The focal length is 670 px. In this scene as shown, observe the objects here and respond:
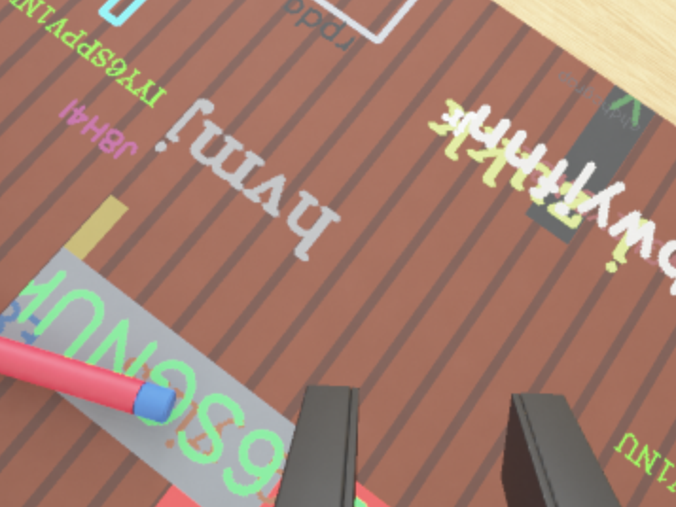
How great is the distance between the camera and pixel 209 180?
282 mm

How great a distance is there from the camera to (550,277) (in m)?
0.280

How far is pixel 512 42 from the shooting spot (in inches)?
12.04

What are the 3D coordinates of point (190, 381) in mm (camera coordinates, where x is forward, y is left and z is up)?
(262, 57, -50)

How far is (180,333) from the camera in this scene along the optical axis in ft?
0.874

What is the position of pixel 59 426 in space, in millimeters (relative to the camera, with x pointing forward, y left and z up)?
(256, 105, -65)

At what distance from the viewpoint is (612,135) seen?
0.976 ft

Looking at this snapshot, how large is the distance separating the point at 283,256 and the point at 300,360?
43mm

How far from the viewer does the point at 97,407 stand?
0.847 ft

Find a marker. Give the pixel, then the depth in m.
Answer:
[29, 364], 0.248 m

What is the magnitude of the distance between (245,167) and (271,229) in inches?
1.18

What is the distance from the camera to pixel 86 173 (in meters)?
0.280

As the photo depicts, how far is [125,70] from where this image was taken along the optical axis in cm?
29.1
